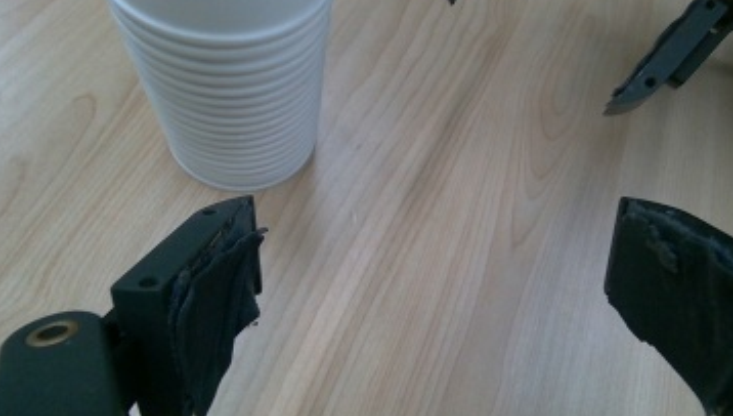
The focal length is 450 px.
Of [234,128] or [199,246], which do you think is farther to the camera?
[234,128]

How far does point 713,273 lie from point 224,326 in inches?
3.37

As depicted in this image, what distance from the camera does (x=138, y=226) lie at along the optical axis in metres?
0.200

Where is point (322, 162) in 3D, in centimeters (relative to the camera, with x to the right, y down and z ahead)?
(-2.2, -2.3, 22.7)

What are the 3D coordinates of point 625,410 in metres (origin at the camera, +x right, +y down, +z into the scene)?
(0.119, 0.093, 0.196)

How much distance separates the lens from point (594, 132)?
265mm

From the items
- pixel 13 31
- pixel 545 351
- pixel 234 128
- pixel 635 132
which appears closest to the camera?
pixel 234 128

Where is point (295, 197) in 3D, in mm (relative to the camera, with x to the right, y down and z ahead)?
(-34, -5, 217)

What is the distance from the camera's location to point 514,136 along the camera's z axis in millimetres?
254

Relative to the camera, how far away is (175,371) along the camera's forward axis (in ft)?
0.225

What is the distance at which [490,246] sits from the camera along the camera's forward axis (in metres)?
0.221

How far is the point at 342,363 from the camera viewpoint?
0.187 meters

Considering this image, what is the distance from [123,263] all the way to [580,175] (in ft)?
0.776

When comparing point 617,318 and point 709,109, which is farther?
point 709,109

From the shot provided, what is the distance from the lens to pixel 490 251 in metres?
0.220

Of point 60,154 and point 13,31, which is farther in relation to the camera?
point 13,31

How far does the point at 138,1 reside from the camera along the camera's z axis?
0.410 feet

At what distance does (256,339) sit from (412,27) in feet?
0.670

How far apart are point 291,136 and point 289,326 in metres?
0.081

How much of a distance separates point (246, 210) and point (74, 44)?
205 millimetres

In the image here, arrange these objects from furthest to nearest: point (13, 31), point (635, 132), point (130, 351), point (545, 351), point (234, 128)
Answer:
point (635, 132) → point (13, 31) → point (545, 351) → point (234, 128) → point (130, 351)

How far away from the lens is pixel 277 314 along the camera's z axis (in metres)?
0.192

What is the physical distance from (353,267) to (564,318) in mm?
106
